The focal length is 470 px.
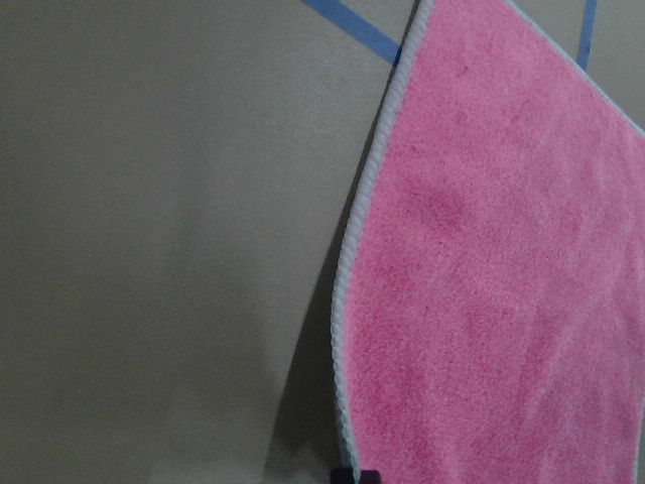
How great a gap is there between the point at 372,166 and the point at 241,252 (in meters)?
0.065

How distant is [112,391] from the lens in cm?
13.9

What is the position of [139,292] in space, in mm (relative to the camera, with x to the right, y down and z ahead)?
(-56, 15, 144)

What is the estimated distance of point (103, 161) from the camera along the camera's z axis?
0.461ft

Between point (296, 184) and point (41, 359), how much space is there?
98mm

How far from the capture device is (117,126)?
143 mm

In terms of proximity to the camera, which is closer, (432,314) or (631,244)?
(432,314)

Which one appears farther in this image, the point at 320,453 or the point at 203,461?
the point at 320,453

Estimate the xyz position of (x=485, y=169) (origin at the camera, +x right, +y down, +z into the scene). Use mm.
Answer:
(76, -35, 220)

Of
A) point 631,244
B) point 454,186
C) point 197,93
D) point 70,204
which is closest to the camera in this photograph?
point 70,204

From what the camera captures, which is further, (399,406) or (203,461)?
(399,406)

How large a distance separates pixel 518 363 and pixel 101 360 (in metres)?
0.182

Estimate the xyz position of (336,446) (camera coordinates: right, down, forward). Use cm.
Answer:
(0.5, 7.6, 17.7)

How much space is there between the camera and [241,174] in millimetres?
162

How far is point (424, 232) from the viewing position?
19.9 cm

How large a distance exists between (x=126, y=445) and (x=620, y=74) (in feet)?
1.089

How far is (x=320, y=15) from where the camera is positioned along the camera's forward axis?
0.595 ft

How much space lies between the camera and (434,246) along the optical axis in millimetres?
201

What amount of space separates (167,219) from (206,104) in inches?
1.62

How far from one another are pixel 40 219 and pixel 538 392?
22.6 centimetres

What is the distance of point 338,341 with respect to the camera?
0.570 feet

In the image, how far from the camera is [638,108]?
11.80 inches

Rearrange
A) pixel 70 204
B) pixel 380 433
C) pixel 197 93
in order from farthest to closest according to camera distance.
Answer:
pixel 380 433, pixel 197 93, pixel 70 204
